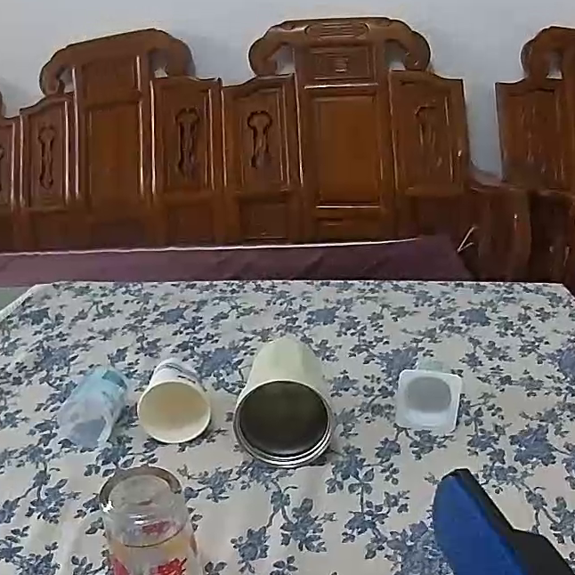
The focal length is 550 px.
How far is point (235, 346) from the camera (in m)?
0.739
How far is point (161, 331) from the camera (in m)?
0.803
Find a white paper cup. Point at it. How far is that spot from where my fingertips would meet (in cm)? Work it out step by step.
Where the fingertips would meet: at (215, 475), depth ≈ 12.9 cm
White paper cup: at (172, 408), depth ≈ 54.7 cm
Forward = object depth - fingertip depth = 54.7 - 12.9 = 41.8 cm
Right of the fingertips ≈ -4.0 cm
Down from the fingertips ≈ 4.9 cm
Total distance = sqrt(forward^2 + right^2 + down^2) = sqrt(41.8^2 + (-4.0)^2 + 4.9^2) = 42.3 cm
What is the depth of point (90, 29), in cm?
158.8
